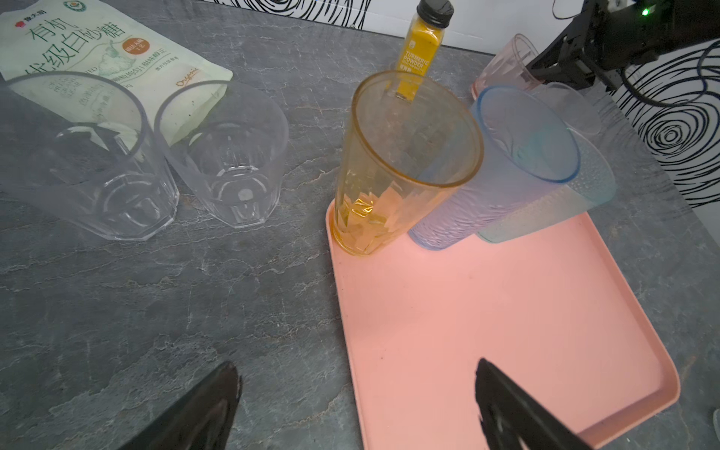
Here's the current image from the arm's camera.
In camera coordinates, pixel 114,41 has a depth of 0.273 m.
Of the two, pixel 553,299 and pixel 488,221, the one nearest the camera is pixel 488,221.
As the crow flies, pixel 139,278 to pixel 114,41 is 0.252 m.
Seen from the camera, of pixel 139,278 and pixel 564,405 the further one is pixel 564,405.
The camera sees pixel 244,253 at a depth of 0.233 m.
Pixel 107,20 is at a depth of 0.280 m.
